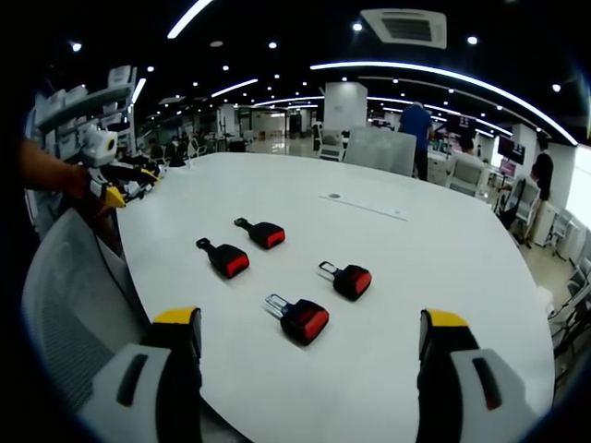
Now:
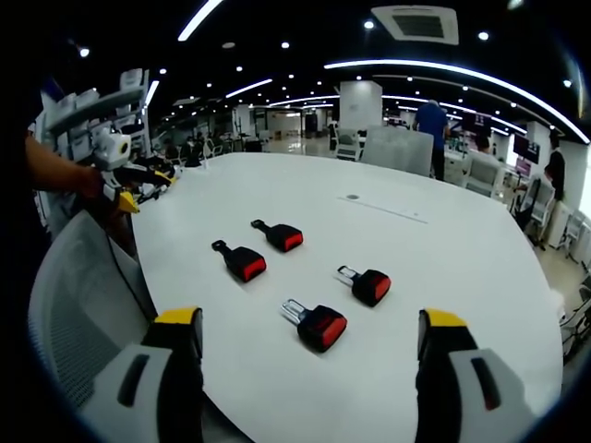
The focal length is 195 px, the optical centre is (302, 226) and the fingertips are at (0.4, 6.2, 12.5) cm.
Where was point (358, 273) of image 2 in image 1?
[339, 269]
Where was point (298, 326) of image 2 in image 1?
[281, 320]
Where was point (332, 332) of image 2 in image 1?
[315, 325]
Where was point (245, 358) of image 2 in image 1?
[230, 352]
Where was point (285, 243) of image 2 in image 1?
[268, 240]
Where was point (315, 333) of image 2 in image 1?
[298, 326]
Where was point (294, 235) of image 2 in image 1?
[276, 233]
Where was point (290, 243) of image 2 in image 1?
[272, 240]
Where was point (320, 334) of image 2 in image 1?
[303, 327]
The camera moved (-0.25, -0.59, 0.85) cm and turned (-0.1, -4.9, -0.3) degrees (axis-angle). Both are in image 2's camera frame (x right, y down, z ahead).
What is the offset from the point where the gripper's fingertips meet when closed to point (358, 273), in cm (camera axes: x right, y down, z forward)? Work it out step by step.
Same point in image 1: (339, 269)
Lens distortion: small
Without the rotation = (339, 269) rotated by (0.1, 4.9, 0.3) degrees = (356, 270)
Parallax in y = 270 - 273 = -3 px, too small to triangulate
Depth: about 30.0 cm
Right of the camera: about 9.0 cm
Down from the camera: about 7.6 cm
From the fingertips = (right, down, depth) - fingertips = (9.0, 7.6, 30.0) - (0.4, 6.2, 12.5) = (8.6, 1.4, 17.5) cm
Between the fingers? no
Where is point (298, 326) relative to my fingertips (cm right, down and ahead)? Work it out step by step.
Same point in image 1: (281, 320)
Lens distortion: small
Without the rotation = (281, 320) rotated by (0.1, 4.9, 0.3) degrees = (297, 319)
Parallax in y = 319 - 326 = -7 px, too small to triangulate
Depth: about 21.4 cm
Right of the camera: about -0.5 cm
Down from the camera: about 12.1 cm
From the fingertips = (right, down, depth) - fingertips = (-0.5, 12.1, 21.4) - (0.4, 6.2, 12.5) = (-0.9, 5.9, 8.9) cm
Between the fingers? no
